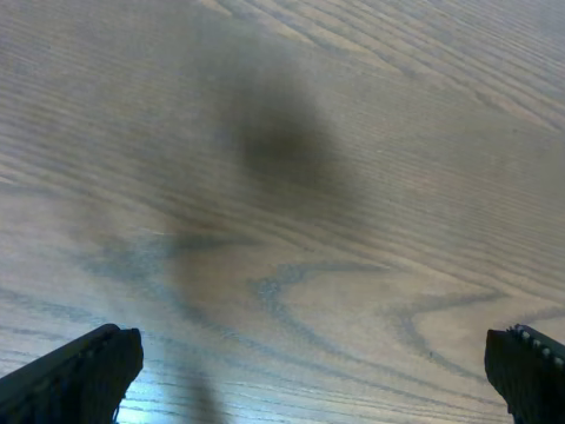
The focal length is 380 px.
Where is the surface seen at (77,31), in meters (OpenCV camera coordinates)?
(-0.152, -0.134, 0.297)

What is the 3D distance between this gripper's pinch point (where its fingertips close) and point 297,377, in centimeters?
19.4

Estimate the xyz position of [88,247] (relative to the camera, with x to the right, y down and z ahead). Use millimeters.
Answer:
(-127, 24, 264)

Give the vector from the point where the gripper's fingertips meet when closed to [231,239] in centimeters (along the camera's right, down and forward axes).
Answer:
(-4.4, -1.4, 18.9)

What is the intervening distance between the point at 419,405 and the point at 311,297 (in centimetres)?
11.8

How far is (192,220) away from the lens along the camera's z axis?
0.28 metres

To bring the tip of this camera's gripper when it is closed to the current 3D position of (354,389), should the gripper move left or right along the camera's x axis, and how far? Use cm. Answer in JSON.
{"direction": "right", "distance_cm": 4.5}

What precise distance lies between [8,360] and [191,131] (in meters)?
0.18

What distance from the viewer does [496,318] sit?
1.014 ft

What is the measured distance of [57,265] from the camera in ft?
0.85

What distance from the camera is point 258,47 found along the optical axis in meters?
0.32

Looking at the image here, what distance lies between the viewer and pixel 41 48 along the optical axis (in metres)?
0.29

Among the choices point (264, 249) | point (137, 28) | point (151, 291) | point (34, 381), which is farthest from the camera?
point (137, 28)

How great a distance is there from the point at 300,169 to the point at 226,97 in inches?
3.21

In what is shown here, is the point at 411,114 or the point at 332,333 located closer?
the point at 332,333

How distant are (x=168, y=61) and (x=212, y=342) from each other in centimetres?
21.3

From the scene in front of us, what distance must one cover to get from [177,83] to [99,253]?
139 millimetres

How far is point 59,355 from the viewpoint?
0.08 metres

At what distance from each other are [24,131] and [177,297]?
0.15 meters

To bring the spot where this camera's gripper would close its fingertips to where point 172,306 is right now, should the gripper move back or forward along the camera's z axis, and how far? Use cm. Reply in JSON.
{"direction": "forward", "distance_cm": 17.1}

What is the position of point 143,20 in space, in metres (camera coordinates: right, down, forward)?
(-0.109, -0.150, 0.309)

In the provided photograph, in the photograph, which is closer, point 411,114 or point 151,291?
point 151,291

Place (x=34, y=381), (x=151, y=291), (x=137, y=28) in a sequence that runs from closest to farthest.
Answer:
(x=34, y=381) → (x=151, y=291) → (x=137, y=28)

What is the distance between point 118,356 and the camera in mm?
97

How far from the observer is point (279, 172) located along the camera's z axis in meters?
0.30

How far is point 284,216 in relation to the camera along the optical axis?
11.62 inches

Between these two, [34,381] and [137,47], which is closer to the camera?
[34,381]
